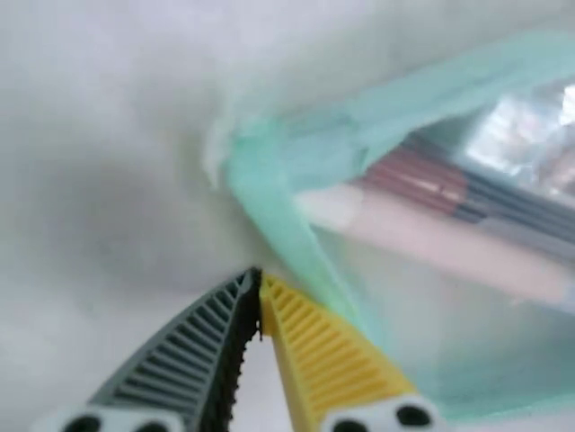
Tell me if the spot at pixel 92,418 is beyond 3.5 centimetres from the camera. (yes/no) Yes.
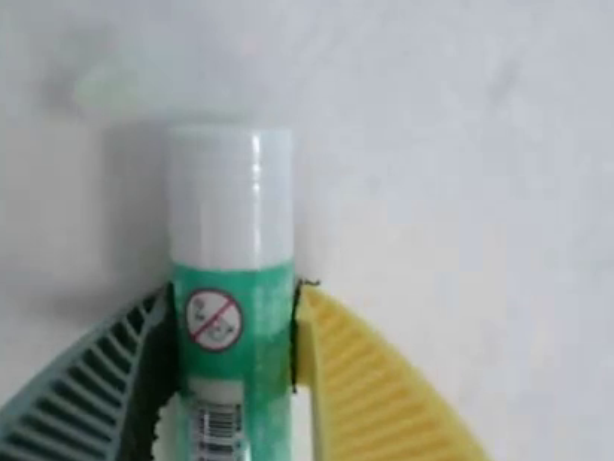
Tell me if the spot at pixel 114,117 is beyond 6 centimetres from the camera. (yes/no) Yes.
